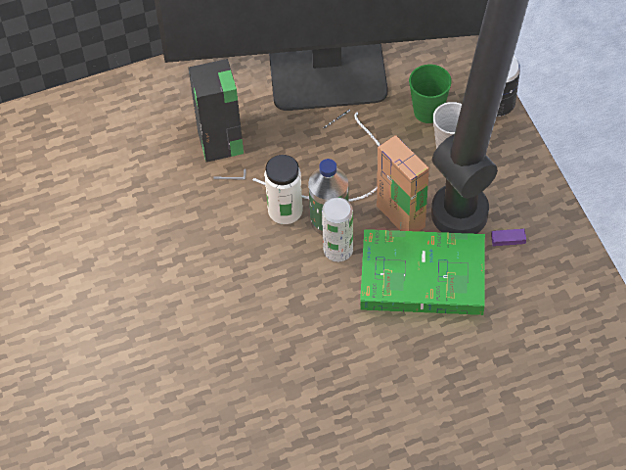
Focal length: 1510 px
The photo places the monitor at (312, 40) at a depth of 2.8 meters.
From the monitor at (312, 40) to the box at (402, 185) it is 0.4 meters.
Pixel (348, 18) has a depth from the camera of 2.8 meters.
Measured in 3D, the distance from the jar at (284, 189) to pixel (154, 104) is 0.4 meters.
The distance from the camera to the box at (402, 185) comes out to 2.6 meters.
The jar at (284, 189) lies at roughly 2.6 meters from the camera.
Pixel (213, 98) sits 2.7 meters from the camera.
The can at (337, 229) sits 2.6 meters from the camera.
